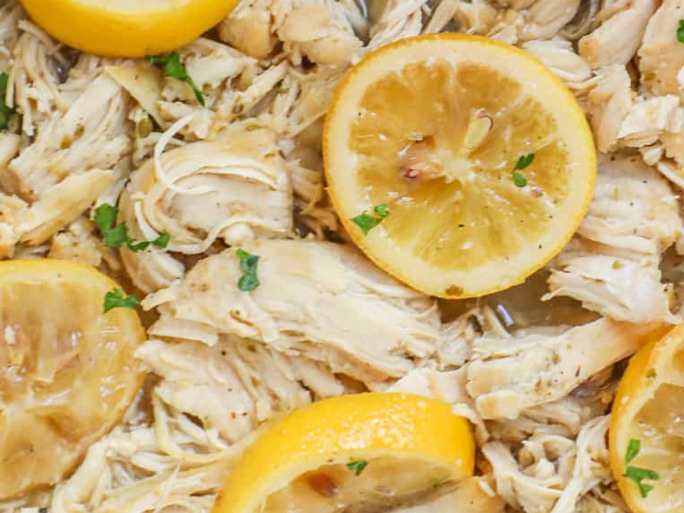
distance camera the lemon slice located at column 457, row 162
Answer in mm. Roughly 451 millimetres.
What's the distance from my viewpoint to the spot at column 411, row 394 (mm)? Looks like 453 millimetres.
Tell me the distance from the camera to the spot at column 381, row 375. Answer in mm. 457 millimetres from the camera.
For this image, determine the depth of the spot at column 613, row 102. Answer in mm. Around 461 millimetres.
The spot at column 46, row 45 is how far from the camera (mm)? It's about 459 millimetres away.
If you measured straight from the spot at column 411, row 394 to the lemon slice located at column 457, row 162 with a ruler, what would you get (mm)? approx 50 millimetres
Give me the direct distance from the spot at column 613, row 102 to the spot at column 46, row 45. Answer in mm. I'd say 122 millimetres.
